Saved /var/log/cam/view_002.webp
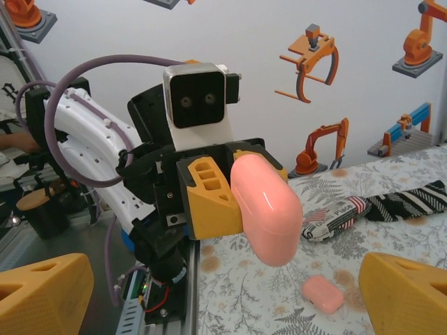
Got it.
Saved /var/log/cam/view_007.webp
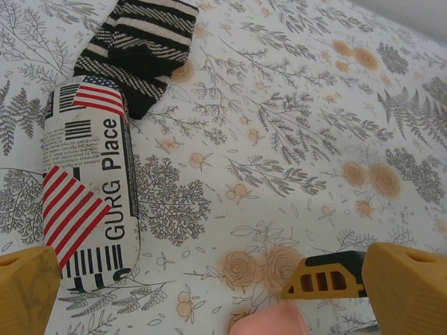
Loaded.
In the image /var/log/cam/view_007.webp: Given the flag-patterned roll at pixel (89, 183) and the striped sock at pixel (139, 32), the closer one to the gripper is the flag-patterned roll.
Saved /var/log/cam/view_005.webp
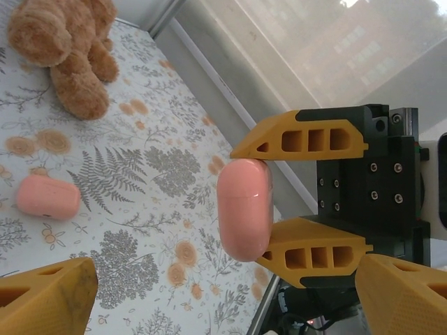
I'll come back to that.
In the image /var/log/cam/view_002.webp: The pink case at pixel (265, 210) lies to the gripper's right.
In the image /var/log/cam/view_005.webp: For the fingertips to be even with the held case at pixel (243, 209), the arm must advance 2.0 cm.
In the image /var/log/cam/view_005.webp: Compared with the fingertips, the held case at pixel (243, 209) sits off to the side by 0.7 cm right.
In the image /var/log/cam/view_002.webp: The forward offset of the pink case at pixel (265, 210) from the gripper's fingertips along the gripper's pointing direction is 3.3 cm.
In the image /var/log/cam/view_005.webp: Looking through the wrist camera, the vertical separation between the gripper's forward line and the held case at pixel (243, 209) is 1.1 cm up.
